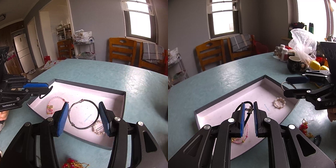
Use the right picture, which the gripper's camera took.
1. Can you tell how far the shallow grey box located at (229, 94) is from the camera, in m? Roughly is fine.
0.25 m
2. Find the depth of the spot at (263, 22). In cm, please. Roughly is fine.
106 cm
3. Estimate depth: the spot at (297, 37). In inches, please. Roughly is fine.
14 in
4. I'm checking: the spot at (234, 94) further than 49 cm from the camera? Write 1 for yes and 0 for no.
0
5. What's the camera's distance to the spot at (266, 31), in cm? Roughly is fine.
111 cm
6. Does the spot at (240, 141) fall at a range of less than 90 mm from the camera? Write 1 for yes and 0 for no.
0
